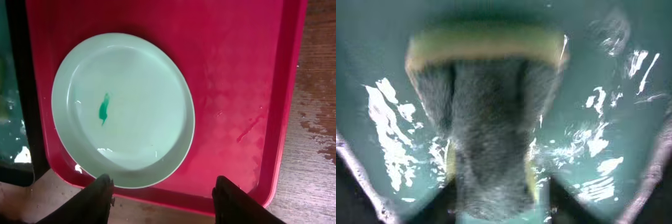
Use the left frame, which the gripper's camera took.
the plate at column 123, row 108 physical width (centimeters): 19
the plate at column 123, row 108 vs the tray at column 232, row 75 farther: plate
